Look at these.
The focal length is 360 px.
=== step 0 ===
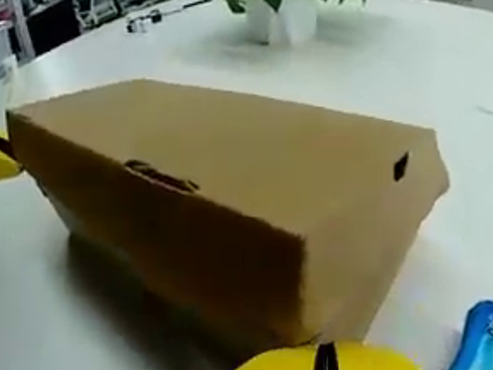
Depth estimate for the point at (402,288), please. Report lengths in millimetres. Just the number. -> 220
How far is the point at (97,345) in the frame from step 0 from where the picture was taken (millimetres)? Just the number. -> 236
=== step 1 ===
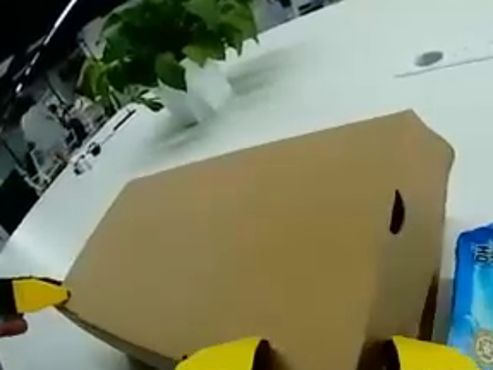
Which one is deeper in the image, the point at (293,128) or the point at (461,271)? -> point at (293,128)
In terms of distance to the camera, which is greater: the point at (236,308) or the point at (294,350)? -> point at (236,308)
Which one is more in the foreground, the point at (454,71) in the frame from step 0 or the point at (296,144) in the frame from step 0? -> point at (296,144) in the frame from step 0
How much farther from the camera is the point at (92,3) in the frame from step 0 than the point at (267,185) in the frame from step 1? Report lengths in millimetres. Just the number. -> 4459
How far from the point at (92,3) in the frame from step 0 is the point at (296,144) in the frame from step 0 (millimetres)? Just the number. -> 5777
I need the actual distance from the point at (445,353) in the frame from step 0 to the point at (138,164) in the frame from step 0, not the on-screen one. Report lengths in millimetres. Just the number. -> 195
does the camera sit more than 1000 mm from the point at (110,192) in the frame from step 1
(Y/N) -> N
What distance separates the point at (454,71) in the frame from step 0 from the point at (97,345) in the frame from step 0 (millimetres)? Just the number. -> 557
